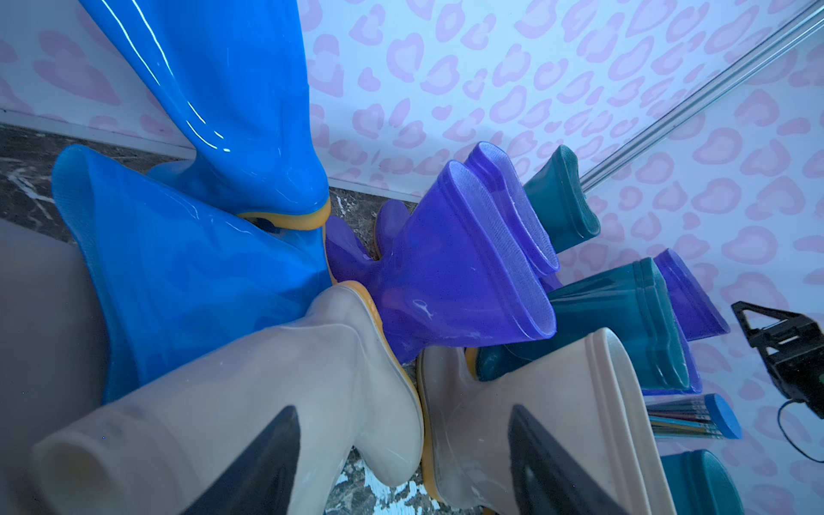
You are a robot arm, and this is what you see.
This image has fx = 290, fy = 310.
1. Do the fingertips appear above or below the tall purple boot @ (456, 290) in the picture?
Below.
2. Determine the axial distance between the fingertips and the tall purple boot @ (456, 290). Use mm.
170 mm.
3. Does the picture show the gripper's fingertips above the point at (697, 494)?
Yes.
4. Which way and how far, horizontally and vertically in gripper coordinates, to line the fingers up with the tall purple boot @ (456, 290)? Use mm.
Right 52 mm, down 64 mm.
